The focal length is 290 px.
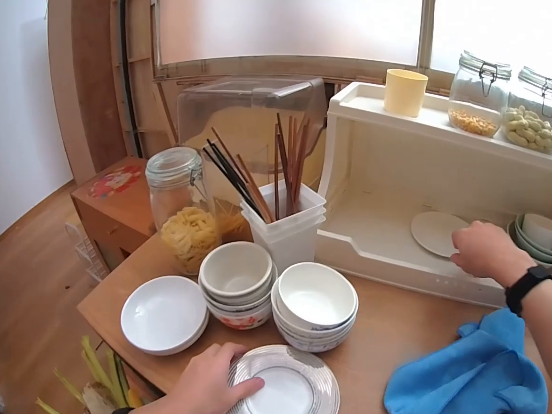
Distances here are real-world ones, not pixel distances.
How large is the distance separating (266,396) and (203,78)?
803 millimetres

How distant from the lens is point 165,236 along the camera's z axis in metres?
0.488

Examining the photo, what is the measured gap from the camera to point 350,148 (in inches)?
25.05

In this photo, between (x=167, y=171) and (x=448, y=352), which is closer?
(x=448, y=352)

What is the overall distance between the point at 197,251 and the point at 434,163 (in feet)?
1.683

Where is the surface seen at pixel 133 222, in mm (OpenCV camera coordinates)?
(-459, 45, 842)

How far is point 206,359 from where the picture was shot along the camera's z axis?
0.313 meters

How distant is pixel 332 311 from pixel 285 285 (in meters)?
0.088

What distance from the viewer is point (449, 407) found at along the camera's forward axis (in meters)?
0.243

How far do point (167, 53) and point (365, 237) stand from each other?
91.2 cm

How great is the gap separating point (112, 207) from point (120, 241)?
0.125 metres

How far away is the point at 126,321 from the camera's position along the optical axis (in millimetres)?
380

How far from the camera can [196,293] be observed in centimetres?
43.5

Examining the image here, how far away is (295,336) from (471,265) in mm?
253

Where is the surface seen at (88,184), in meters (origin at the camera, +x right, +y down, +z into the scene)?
(-0.829, -0.100, 1.071)

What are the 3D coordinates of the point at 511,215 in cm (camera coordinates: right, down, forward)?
(53.6, 1.6, 50.3)

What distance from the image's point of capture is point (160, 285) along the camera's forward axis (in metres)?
0.443

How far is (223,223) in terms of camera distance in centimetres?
56.4

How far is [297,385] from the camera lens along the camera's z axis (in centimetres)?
32.3
